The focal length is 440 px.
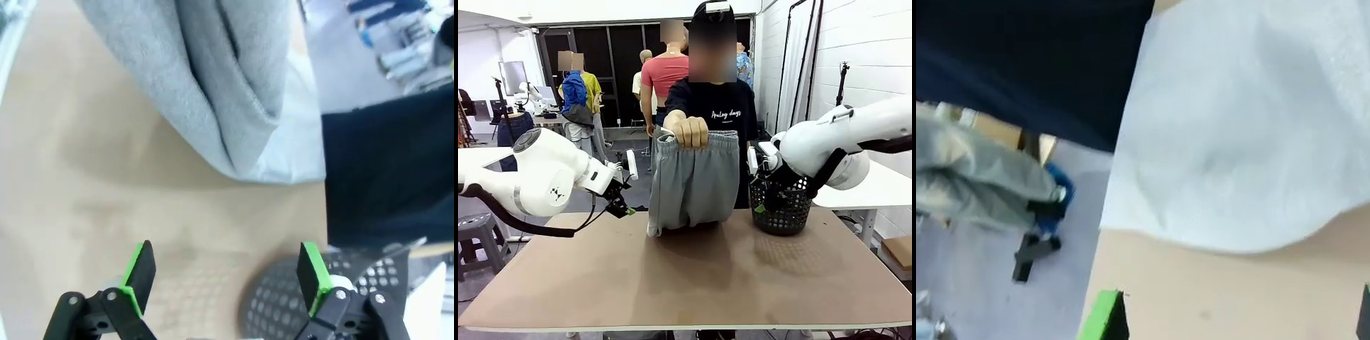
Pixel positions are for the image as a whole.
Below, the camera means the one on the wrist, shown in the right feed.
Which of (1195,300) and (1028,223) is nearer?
(1195,300)

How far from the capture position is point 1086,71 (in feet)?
1.845

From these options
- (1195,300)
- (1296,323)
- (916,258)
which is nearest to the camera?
(1296,323)

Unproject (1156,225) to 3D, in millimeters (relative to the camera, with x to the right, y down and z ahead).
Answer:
(15, 61, 476)

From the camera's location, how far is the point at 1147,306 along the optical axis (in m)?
0.464

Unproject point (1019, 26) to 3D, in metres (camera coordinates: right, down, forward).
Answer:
(-0.150, -0.171, 0.492)

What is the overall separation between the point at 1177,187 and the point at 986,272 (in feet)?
7.706

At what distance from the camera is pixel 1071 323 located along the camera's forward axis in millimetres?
1860

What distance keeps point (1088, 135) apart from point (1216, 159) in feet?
0.803

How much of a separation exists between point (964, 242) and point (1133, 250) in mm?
2658

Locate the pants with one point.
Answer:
(1338,65)

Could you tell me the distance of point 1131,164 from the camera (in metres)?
0.524

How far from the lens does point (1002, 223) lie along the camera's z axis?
2.059 m

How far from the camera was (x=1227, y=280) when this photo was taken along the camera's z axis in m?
0.398

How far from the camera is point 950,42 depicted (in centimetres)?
45.2

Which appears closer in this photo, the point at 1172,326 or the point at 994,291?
the point at 1172,326

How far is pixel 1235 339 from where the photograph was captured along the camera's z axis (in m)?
0.379

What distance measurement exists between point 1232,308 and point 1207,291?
0.111 ft
